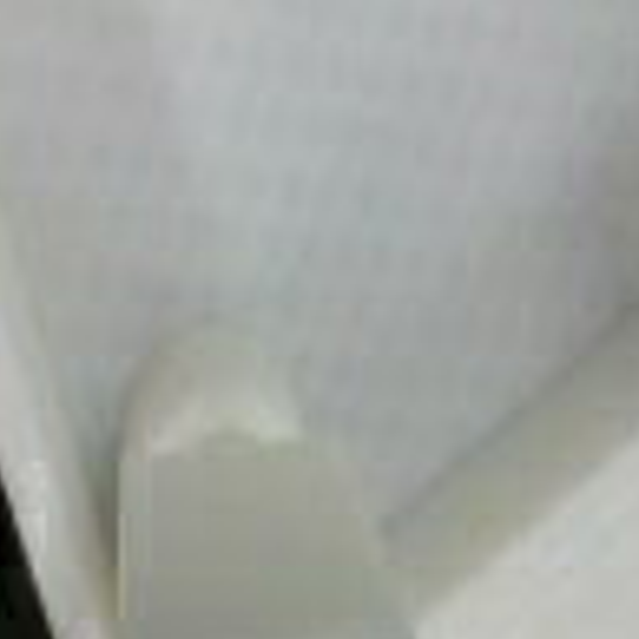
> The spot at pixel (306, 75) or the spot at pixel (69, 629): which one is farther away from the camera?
Of the spot at pixel (306, 75) and the spot at pixel (69, 629), the one with the larger depth is the spot at pixel (306, 75).
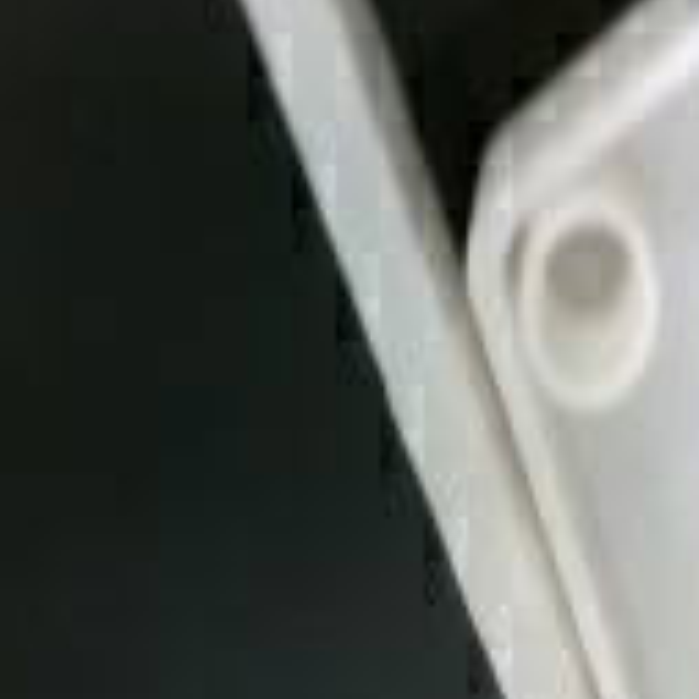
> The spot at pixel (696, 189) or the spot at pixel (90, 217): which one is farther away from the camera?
Of the spot at pixel (696, 189) and the spot at pixel (90, 217), the one with the larger depth is the spot at pixel (90, 217).
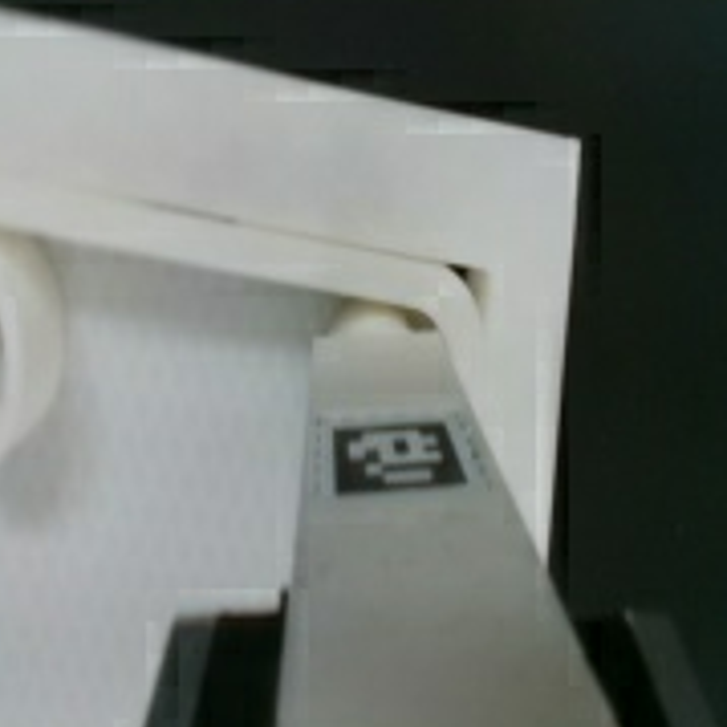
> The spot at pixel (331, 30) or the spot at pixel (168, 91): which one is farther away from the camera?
Of the spot at pixel (331, 30) and the spot at pixel (168, 91), the one with the larger depth is the spot at pixel (331, 30).
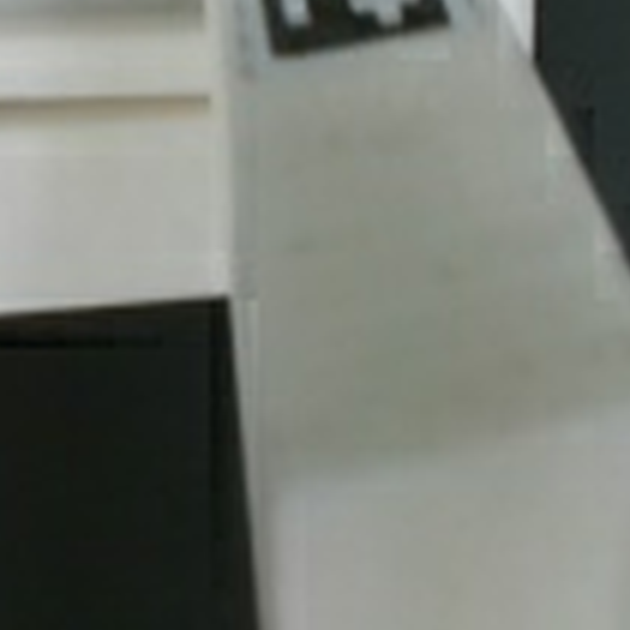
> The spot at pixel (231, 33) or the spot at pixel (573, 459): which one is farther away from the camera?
Of the spot at pixel (231, 33) and the spot at pixel (573, 459), the one with the larger depth is the spot at pixel (231, 33).
